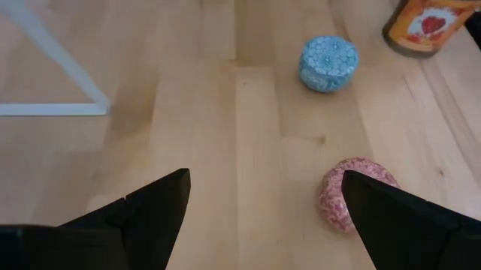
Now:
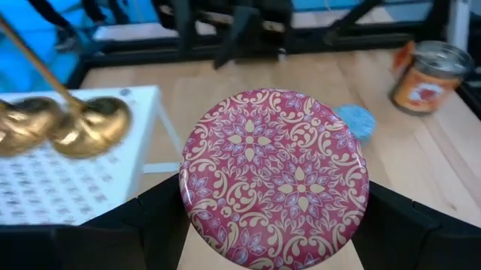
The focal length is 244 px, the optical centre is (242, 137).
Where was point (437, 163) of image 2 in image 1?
[429, 117]
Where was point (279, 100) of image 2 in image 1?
moved
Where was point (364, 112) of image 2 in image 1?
[345, 45]
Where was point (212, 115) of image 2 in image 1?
moved
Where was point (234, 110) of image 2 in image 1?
moved
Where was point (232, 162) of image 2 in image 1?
moved
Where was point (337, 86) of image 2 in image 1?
[319, 15]
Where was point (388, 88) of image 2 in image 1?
[383, 22]
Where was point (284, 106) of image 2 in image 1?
moved
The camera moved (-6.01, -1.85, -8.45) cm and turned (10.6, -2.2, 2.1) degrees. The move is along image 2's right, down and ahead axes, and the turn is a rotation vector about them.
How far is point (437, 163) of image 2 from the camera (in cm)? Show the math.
Same point in image 1: (429, 117)
Lens distortion: small
Corrected for the turn = (429, 117) rotated by (-10.6, 2.2, -2.1) degrees = (444, 155)
Parallax in y = 155 − 163 = -8 px, too small to triangulate
Depth ≈ 35.3 cm
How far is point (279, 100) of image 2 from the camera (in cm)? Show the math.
Same point in image 1: it moved, so can't triangulate
Depth ≈ 8.8 cm
